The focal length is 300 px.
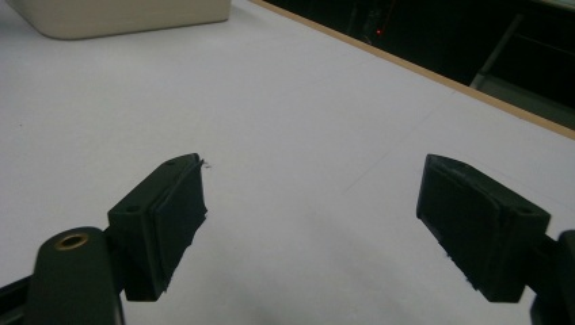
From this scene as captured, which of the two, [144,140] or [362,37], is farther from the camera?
[362,37]

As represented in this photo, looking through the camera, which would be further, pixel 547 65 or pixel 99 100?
pixel 547 65

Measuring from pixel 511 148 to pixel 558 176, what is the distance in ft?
0.144

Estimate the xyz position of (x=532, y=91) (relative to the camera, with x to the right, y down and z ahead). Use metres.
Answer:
(1.106, -0.324, 1.313)

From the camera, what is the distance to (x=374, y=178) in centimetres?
22.4

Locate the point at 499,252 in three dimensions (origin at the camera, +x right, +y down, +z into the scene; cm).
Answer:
(5.2, 2.2, 7.1)

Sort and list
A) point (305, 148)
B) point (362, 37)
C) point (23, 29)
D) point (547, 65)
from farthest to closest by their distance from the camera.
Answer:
point (362, 37)
point (547, 65)
point (23, 29)
point (305, 148)

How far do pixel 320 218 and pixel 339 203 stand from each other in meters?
0.020

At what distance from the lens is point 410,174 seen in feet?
0.772

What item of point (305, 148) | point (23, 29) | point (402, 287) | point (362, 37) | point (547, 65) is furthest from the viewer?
point (362, 37)

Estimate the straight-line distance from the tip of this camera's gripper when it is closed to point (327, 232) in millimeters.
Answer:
76

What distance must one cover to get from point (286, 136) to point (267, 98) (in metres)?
0.062

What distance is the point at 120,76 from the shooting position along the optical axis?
273mm

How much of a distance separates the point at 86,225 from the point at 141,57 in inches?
8.55

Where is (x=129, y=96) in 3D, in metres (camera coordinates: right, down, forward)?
(-0.134, -0.057, 0.250)

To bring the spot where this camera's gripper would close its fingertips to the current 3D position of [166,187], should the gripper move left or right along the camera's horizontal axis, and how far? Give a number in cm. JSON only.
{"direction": "left", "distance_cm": 4.1}

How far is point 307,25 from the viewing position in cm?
49.5

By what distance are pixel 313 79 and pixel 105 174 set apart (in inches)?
9.29

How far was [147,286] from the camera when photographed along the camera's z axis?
0.227ft

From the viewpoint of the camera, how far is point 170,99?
0.257 meters

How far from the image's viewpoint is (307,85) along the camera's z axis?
1.053ft

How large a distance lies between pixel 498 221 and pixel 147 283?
3.37 inches

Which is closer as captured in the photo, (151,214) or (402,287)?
(151,214)

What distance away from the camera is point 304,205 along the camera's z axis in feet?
0.629

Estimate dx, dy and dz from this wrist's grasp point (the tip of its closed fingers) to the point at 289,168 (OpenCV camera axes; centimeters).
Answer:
(-0.7, -0.4, 10.3)

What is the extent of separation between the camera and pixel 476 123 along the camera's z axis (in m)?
0.322

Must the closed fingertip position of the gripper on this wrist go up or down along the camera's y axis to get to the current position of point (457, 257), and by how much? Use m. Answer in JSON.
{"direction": "down", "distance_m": 0.020}
